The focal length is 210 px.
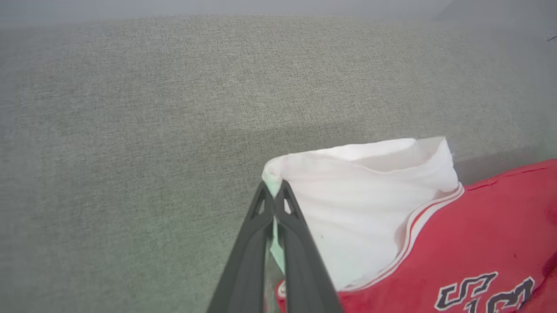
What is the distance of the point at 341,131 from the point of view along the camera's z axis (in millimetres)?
198

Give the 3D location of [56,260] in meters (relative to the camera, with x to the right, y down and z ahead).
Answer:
(-0.145, 0.072, 0.131)

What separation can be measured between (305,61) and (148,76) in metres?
0.14

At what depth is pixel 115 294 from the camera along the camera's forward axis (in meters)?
0.14

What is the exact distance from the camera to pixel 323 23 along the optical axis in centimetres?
23.4

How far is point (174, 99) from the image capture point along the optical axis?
0.560 ft

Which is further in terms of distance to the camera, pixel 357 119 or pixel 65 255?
pixel 357 119

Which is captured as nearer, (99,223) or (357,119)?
(99,223)

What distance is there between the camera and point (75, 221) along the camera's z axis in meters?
0.14

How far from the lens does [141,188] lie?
0.15 m

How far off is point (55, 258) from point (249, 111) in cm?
16.8

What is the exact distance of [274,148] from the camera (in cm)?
17.9

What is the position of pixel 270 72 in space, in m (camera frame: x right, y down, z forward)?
(-0.007, -0.072, 0.198)

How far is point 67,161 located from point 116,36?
0.11m

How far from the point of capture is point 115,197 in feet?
0.48

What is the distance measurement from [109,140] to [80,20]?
12.0 cm

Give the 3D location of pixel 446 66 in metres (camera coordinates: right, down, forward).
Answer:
(0.218, -0.109, 0.269)

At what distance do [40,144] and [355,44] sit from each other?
294mm

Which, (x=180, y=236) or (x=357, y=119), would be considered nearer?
(x=180, y=236)

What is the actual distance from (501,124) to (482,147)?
6.5 cm

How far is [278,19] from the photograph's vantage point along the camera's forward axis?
22.0 centimetres
